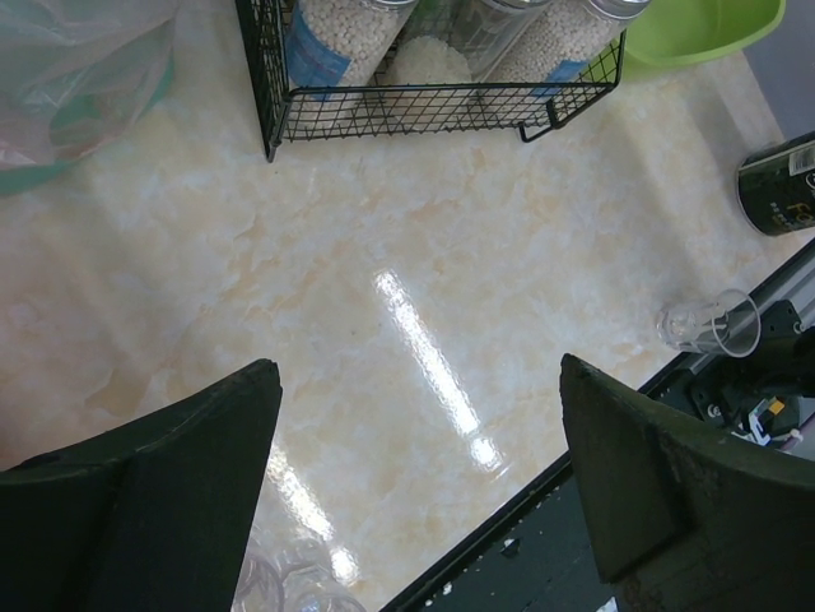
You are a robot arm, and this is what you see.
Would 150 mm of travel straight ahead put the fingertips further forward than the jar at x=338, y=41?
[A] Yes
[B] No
B
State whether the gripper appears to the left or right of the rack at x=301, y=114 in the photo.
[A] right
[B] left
A
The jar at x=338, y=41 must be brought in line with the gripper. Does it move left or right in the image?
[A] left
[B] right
B
